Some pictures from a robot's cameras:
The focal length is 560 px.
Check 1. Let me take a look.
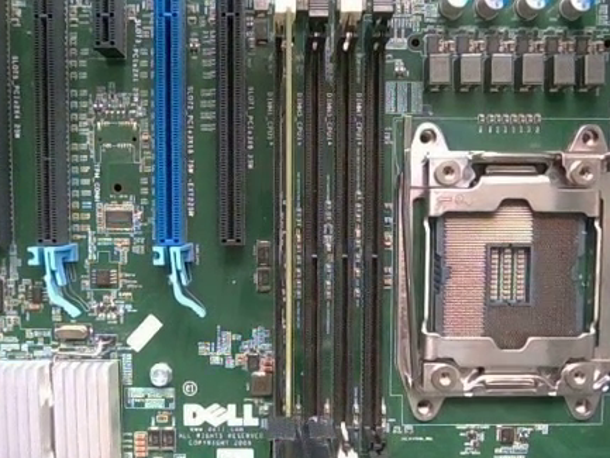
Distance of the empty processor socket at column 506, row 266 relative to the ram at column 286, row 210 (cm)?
~7.8 centimetres.
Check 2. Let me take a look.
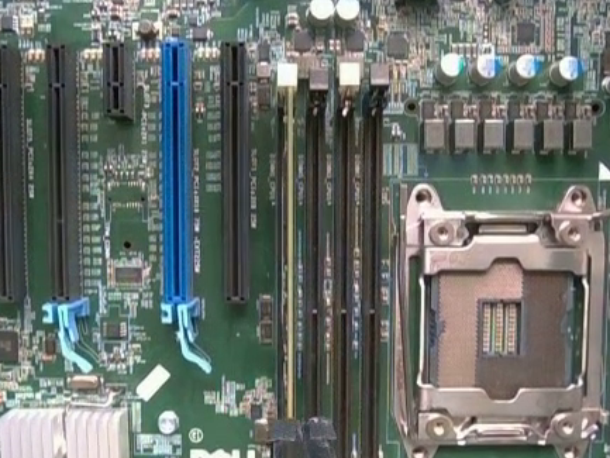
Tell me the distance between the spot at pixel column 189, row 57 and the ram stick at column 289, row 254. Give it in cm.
~7.8 centimetres.
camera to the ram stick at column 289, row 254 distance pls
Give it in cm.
~19.8 centimetres.
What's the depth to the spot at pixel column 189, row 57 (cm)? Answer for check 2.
~19.5 centimetres.
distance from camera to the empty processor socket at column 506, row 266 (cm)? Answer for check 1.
~19.6 centimetres.
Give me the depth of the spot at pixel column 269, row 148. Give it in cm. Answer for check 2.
~20.0 centimetres.
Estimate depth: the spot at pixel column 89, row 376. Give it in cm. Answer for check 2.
~19.6 centimetres.
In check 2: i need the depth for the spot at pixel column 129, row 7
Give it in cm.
~19.7 centimetres.
